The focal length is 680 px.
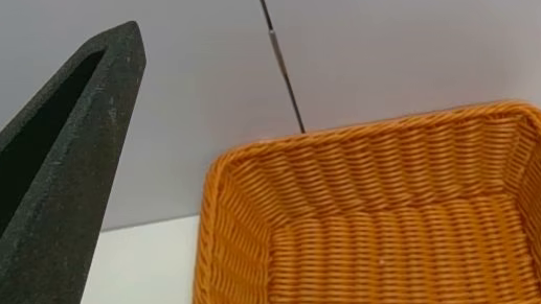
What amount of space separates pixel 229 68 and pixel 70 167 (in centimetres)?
46.1

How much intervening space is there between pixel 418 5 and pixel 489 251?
0.224m

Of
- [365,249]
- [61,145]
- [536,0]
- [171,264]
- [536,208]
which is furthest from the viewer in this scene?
[171,264]

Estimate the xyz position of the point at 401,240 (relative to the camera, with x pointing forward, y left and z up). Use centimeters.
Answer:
(60.8, -11.8, -7.8)

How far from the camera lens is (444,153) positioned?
23.39 inches

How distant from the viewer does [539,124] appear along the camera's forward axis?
55.6 centimetres

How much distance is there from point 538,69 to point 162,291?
39.0 centimetres

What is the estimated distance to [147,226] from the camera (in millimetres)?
706

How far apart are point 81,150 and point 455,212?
55.6 cm

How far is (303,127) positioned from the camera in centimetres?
60.3

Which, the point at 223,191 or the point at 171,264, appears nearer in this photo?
the point at 223,191

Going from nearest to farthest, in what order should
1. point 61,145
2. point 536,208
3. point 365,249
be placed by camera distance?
point 61,145 < point 536,208 < point 365,249

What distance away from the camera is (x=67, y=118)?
96 mm

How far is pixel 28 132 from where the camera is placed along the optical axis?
3.69 inches

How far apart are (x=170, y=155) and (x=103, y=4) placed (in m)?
0.171

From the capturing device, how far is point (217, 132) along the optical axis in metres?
0.603

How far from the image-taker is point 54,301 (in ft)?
0.286

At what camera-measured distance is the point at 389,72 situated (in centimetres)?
55.4

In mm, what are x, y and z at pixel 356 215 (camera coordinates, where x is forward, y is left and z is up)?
(637, -81, -58)

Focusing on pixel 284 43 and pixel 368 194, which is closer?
pixel 284 43

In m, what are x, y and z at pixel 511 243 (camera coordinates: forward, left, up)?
(0.576, -0.207, -0.079)

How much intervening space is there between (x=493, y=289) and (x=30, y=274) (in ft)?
1.728

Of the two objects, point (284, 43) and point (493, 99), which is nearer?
point (284, 43)
